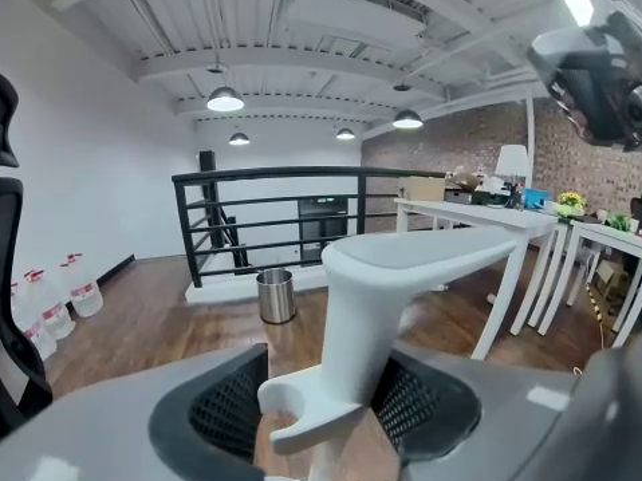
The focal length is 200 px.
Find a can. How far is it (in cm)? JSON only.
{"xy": [275, 296], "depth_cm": 123.5}
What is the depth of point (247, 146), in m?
5.97
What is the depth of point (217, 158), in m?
5.82
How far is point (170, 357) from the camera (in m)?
0.92
